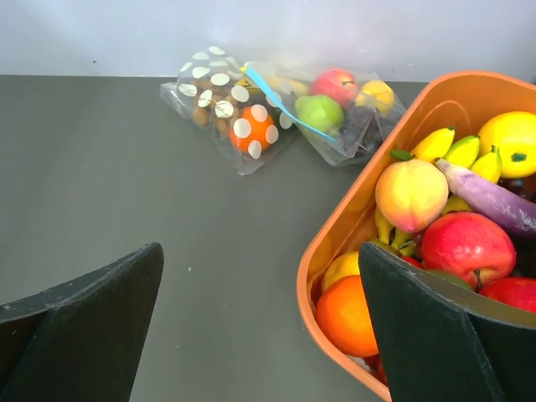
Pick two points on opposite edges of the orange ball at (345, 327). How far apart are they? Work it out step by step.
Real size ≈ 6.6 cm
Edges: (334, 283), (352, 355)
Size in the image = √((352 − 334)² + (355 − 283)²) = 74 px
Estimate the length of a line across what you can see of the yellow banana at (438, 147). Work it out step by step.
Real size ≈ 3.1 cm
Edges: (428, 135), (444, 155)
Size in the image = √((444 − 428)² + (155 − 135)²) = 26 px
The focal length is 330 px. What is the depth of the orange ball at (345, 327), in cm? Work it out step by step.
Depth = focal length × real size / size in the image = 330 × 6.6 / 74 = 29.4 cm
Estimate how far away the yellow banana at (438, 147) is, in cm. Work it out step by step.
Depth = focal length × real size / size in the image = 330 × 3.1 / 26 = 39.3 cm
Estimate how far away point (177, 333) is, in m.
0.445
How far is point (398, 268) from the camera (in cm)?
10.8
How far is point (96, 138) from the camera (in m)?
0.622
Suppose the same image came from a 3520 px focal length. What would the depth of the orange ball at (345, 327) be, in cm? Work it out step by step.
Depth = focal length × real size / size in the image = 3520 × 6.6 / 74 = 313.9 cm
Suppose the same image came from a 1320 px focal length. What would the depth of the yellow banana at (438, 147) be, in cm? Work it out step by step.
Depth = focal length × real size / size in the image = 1320 × 3.1 / 26 = 157.4 cm
